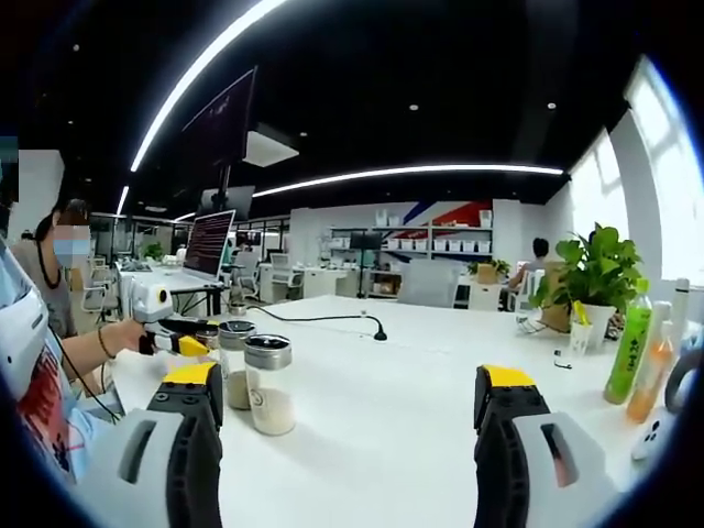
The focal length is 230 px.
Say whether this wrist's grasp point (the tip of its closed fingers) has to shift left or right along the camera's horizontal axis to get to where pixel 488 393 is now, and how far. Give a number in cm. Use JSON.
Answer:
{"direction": "right", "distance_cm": 4.7}

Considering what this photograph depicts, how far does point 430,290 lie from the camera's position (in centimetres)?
154.5

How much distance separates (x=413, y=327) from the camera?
0.751 meters

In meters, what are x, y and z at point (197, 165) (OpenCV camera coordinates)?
(-0.572, -0.367, 0.679)

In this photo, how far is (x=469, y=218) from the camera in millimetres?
4572

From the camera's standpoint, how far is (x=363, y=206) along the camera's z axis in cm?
555.3

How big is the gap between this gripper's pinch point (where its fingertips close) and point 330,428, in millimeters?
197

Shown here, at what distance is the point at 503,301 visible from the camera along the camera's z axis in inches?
98.36

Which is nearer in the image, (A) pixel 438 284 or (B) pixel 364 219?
(A) pixel 438 284

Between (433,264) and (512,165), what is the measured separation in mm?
2609

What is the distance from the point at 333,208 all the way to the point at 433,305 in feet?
15.298

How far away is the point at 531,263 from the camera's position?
2033 mm

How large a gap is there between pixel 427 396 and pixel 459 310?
2.740ft

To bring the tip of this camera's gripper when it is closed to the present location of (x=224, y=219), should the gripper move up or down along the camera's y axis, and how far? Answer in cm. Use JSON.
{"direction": "up", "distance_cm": 20.6}

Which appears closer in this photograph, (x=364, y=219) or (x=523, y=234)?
(x=523, y=234)

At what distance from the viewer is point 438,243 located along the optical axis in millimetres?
4812

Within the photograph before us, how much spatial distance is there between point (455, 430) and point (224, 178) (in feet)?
3.385

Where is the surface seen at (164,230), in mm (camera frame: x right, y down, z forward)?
(-4344, -769, 4128)

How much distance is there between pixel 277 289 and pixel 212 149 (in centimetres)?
345.7

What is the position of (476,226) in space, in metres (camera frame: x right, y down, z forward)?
(2.754, -0.808, 4.467)

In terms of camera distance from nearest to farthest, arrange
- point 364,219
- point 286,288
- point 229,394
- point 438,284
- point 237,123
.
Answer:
point 229,394 → point 237,123 → point 438,284 → point 286,288 → point 364,219

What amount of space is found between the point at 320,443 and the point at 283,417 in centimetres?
5.5

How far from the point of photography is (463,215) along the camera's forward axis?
182.62 inches

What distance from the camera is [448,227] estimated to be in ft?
15.475

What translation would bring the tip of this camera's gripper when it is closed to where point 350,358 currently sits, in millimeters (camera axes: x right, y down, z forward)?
(-10, 156, 360)

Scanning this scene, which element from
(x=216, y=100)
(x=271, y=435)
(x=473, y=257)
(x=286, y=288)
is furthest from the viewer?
(x=473, y=257)

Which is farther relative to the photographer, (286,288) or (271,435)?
(286,288)
